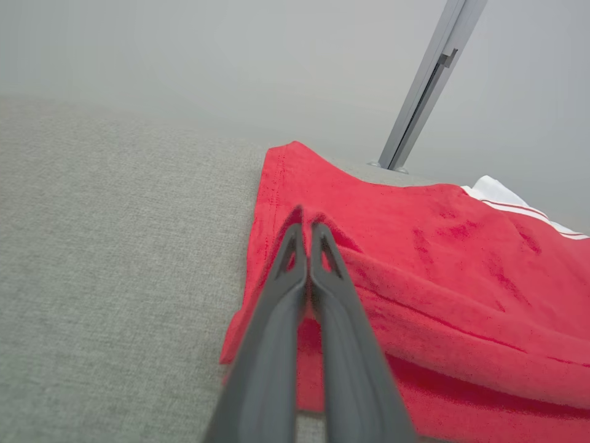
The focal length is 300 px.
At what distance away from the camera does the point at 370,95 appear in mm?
598

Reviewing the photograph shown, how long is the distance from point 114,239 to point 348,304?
0.183m

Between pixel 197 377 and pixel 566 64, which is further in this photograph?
pixel 566 64

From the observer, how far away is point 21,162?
0.808 feet

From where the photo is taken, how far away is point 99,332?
156mm

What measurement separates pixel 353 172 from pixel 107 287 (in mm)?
255

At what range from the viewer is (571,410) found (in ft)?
0.536

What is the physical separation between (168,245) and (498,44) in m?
0.671

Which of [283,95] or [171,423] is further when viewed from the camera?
[283,95]

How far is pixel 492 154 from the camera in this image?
2.166ft

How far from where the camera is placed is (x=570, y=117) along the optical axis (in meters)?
0.592

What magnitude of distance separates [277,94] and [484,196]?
1.429 feet

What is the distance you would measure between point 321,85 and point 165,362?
1.870 ft

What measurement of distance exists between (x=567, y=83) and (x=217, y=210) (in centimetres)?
74.1

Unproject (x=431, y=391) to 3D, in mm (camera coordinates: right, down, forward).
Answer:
(75, 94, 162)

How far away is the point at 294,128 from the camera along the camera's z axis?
65.2cm

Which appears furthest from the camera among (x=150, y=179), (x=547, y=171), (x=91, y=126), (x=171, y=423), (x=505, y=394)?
(x=547, y=171)

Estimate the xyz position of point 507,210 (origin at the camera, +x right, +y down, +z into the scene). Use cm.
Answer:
(24.4, -1.3, 32.9)

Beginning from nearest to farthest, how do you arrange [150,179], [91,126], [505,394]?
[505,394] → [150,179] → [91,126]

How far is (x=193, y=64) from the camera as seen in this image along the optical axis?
58.9 centimetres

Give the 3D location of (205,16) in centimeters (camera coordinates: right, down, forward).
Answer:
(-16.2, -37.0, 53.8)

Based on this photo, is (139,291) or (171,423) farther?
(139,291)

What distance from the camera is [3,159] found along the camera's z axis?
0.246 m
